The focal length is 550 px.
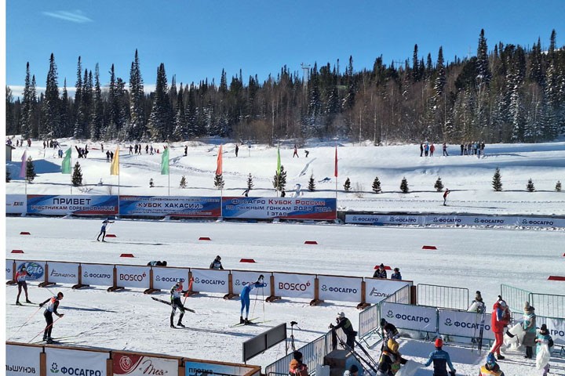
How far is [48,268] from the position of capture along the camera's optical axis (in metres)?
18.6

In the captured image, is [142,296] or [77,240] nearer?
[142,296]

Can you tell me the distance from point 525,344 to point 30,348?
9.82 metres

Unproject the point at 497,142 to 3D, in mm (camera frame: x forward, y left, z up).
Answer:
(73375, -28782, 6156)

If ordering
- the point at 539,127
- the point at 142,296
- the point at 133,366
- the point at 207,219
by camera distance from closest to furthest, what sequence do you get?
the point at 133,366
the point at 142,296
the point at 207,219
the point at 539,127

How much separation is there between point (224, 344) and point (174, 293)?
84.8 inches

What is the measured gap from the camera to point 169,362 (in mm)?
9266

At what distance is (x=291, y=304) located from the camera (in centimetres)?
1594

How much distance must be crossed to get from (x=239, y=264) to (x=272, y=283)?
490 cm

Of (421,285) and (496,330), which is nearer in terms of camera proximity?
(496,330)

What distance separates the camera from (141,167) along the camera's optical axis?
180 ft

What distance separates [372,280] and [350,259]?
6.24m

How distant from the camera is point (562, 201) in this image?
1400 inches

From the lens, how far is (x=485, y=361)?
11.3 metres

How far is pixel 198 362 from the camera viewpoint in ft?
29.4

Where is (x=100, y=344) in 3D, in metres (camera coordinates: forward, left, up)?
(12.34, 4.11, -3.53)

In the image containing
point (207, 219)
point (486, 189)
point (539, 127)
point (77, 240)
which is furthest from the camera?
point (539, 127)

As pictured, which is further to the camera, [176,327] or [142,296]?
[142,296]

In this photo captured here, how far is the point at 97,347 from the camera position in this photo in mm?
12125

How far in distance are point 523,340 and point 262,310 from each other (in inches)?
266

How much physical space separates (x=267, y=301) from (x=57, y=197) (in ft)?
78.5

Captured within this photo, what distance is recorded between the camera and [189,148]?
3051 inches

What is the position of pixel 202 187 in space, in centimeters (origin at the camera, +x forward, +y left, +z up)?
(4503, 662, 3)
